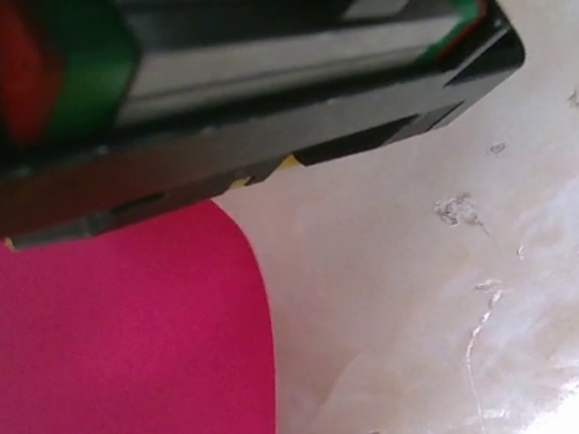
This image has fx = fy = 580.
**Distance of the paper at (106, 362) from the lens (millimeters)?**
Approx. 134 mm

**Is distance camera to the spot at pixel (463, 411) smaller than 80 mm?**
No

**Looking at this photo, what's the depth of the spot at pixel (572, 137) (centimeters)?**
Approx. 12.7 cm

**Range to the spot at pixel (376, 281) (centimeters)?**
Approx. 13.0 cm

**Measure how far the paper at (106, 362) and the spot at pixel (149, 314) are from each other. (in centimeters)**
Approx. 1.6 cm

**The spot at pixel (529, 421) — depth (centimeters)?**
Approx. 12.4 cm

